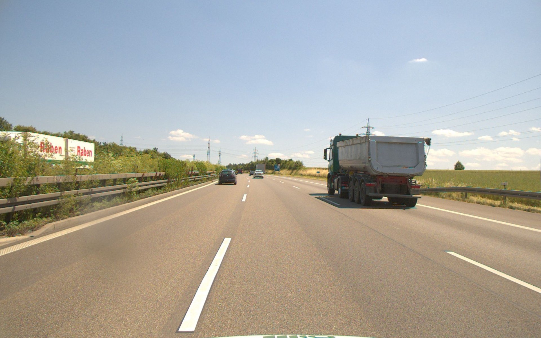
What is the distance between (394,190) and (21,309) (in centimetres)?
1685

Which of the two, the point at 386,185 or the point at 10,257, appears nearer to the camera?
the point at 10,257

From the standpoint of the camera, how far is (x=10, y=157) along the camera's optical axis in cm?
1044

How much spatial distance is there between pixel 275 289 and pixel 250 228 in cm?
598

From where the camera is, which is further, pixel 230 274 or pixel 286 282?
pixel 230 274

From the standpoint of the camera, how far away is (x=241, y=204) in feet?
63.4

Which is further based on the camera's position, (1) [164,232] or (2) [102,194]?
(2) [102,194]

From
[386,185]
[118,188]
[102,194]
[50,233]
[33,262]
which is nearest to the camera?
[33,262]

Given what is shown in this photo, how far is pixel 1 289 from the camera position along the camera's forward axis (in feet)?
18.6

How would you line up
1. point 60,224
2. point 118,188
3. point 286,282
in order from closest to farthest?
point 286,282 → point 60,224 → point 118,188

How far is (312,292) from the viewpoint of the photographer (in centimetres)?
568

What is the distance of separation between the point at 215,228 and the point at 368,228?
402cm

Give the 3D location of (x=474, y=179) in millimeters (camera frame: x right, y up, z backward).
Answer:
(18080, -1168, -41150)

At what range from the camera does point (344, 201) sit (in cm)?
2232

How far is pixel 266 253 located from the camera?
823 cm

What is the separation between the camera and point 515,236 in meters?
10.9

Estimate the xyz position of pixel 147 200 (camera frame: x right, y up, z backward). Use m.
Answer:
(-5.70, -1.47, -20.41)

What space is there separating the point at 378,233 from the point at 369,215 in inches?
183

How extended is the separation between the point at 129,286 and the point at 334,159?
2381 centimetres

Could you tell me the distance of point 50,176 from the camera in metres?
12.4

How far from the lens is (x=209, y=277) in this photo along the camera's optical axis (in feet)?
21.9

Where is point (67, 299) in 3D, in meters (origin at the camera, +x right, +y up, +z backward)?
(-2.40, -1.47, -5.27)

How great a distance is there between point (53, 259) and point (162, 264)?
6.31 feet
